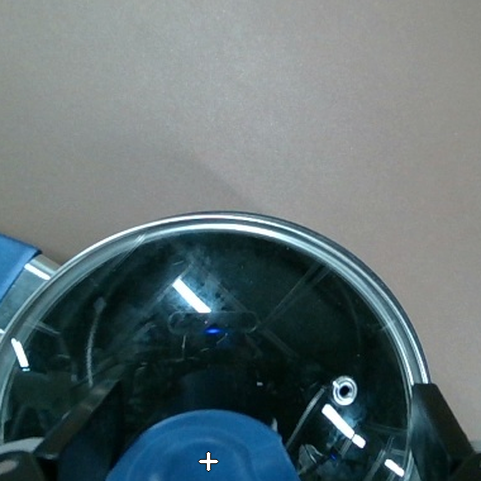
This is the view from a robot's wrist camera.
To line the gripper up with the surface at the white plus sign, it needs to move 0.015 m to the left.
